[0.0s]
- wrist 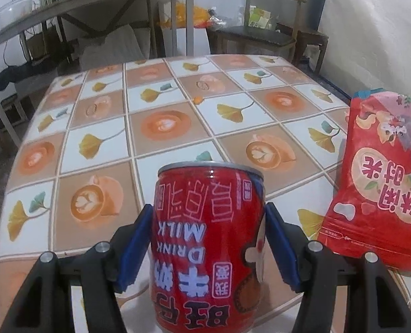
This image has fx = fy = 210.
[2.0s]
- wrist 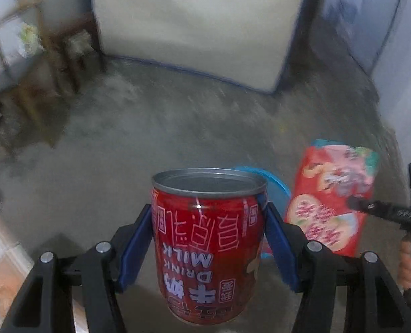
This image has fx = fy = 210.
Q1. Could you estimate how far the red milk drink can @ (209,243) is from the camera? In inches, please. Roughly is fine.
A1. 3 in or so.

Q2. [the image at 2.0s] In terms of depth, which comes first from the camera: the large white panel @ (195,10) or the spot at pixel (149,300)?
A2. That's the spot at pixel (149,300).

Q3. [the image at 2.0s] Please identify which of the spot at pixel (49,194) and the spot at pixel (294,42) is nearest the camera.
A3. the spot at pixel (49,194)

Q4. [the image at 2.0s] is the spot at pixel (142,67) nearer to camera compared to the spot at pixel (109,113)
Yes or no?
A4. No

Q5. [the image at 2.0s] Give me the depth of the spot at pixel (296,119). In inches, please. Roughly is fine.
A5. 40 in from the camera.

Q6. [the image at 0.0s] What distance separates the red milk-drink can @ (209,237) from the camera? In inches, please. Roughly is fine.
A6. Roughly 3 in.

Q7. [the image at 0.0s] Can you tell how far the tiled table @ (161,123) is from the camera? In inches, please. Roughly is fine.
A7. 11 in, roughly.

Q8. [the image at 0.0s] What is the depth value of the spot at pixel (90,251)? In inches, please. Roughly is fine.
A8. 3 in or so.

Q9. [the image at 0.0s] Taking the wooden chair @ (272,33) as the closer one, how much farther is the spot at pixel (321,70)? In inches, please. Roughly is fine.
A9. 19 in farther.

